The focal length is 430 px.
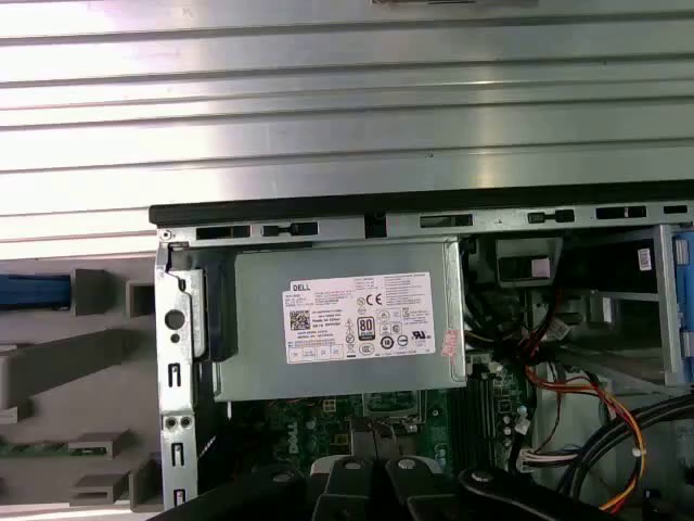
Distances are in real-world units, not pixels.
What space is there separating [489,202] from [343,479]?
0.158m

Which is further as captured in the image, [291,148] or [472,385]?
[291,148]

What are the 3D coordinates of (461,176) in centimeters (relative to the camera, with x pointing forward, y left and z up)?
(38.8, -10.3, 8.1)

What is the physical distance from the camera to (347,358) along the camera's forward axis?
0.222 m

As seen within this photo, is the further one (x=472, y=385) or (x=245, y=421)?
(x=472, y=385)

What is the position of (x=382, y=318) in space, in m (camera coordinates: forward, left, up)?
(0.223, -0.018, -0.027)

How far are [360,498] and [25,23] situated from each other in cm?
49.2

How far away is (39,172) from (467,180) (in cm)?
38.4

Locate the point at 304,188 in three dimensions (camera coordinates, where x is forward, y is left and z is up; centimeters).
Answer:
(38.4, 3.9, 6.9)

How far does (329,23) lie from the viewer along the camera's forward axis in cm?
38.8

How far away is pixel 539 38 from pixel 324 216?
1.046 feet

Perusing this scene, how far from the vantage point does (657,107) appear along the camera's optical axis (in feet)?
1.293

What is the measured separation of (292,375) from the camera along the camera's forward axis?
8.71 inches

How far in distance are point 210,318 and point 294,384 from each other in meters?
0.054

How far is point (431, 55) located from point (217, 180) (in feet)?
0.737

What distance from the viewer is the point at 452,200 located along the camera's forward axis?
216mm

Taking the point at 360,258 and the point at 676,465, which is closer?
the point at 360,258

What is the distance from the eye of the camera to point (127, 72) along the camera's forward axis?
0.383 m

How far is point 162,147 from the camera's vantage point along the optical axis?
38.2 centimetres

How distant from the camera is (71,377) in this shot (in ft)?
0.975

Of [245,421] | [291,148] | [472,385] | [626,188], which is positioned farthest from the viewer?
[291,148]

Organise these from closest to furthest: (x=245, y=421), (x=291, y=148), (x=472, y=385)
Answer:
(x=245, y=421) < (x=472, y=385) < (x=291, y=148)

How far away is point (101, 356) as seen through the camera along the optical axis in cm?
33.9
